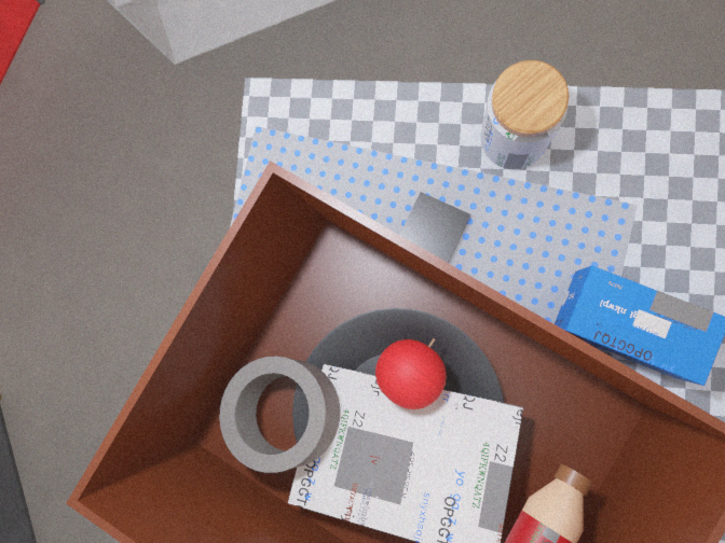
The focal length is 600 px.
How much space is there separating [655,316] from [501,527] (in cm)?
23.8

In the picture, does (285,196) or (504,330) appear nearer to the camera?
(285,196)

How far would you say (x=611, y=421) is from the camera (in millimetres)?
611

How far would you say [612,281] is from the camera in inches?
21.83

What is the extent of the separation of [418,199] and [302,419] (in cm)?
26.6

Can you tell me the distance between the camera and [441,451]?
572 mm

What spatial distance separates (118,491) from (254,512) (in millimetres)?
145

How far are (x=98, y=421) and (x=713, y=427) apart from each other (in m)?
1.60

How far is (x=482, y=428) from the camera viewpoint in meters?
0.57

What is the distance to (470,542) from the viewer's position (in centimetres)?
54.1

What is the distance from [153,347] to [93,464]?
124.2 centimetres

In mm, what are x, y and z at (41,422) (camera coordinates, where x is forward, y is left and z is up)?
(1664, 882, -417)

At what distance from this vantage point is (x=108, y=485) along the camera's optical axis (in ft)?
1.62

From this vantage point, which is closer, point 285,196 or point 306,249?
point 285,196

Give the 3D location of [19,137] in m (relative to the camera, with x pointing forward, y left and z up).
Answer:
(1.741, 0.985, 0.387)

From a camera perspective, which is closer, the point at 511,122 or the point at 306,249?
the point at 511,122

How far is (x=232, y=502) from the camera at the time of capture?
1.912ft

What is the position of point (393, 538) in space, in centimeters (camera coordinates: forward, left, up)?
(63.1, -3.3, -28.0)

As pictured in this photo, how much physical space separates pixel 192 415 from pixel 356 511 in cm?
18.7

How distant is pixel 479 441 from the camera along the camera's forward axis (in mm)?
566

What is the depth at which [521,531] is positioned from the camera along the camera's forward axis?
50.8 cm
